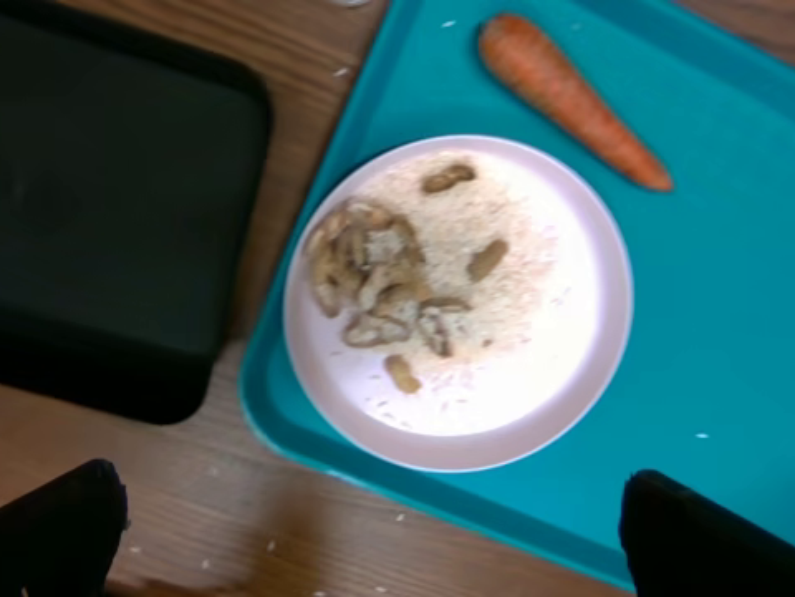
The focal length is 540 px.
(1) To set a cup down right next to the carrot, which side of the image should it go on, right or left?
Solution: right
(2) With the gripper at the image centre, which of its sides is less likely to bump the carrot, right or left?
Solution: left
